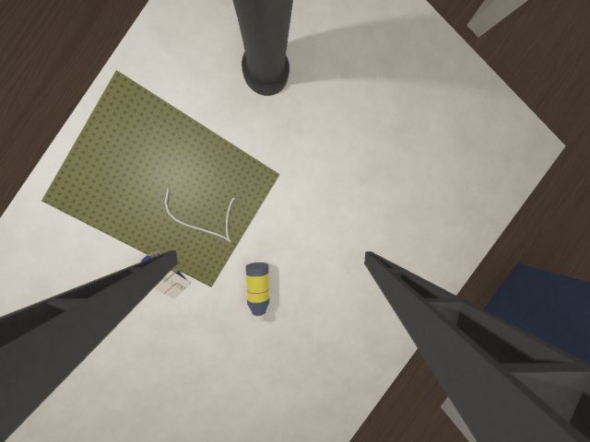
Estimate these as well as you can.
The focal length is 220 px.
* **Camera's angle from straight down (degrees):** 10°
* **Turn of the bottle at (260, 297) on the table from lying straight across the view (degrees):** 89°
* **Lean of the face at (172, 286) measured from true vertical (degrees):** 68°
